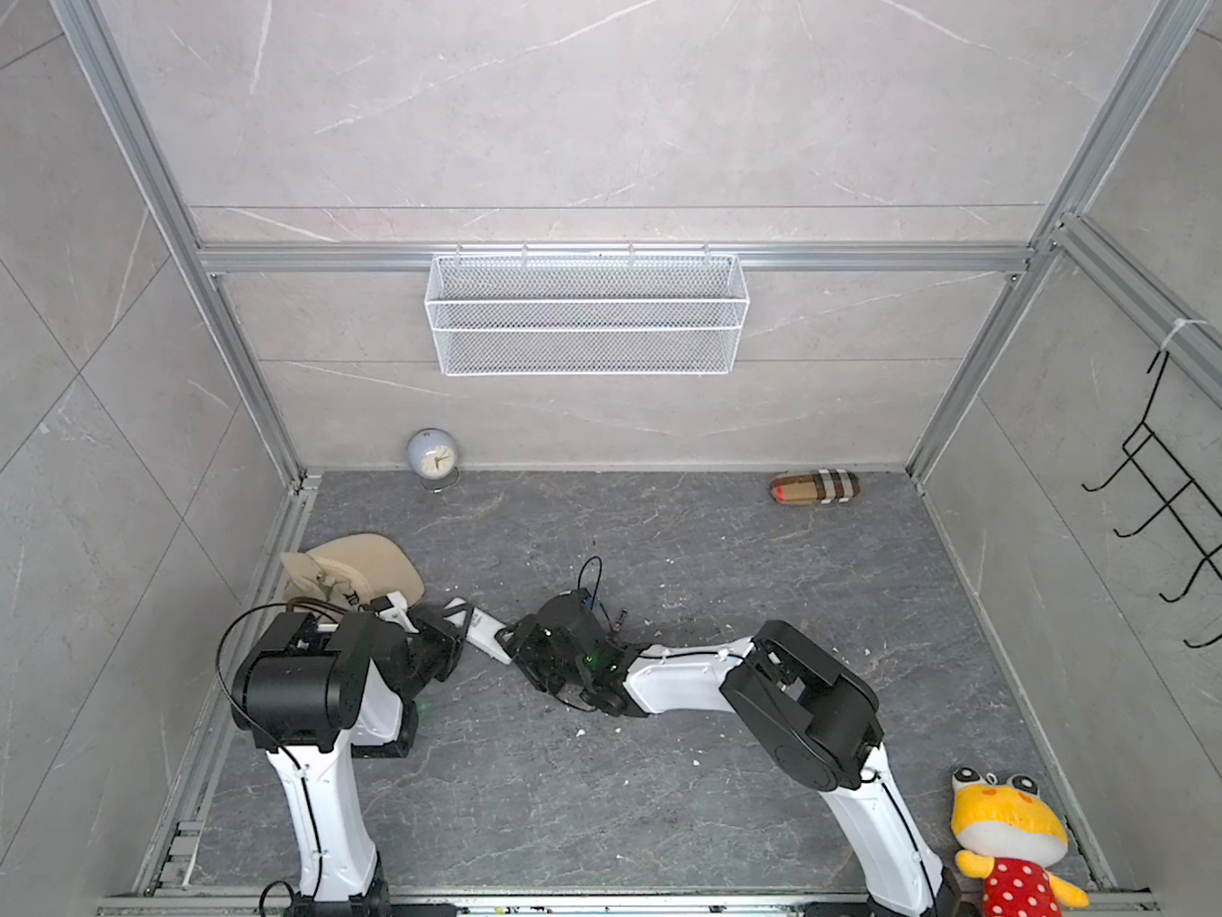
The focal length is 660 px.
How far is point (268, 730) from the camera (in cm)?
55.5
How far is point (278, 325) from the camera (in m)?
1.03
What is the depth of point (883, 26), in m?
0.74
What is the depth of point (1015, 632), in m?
1.02
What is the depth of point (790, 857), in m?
0.81
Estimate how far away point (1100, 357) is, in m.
0.85
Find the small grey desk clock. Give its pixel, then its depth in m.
(431, 454), 1.161 m
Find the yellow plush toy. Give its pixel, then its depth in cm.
(1009, 837), 76.6 cm
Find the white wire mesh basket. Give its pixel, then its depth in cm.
(477, 326), 95.3 cm
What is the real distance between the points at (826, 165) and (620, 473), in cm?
58.3
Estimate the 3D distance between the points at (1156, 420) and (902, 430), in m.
0.44
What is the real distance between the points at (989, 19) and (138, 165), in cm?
102.4
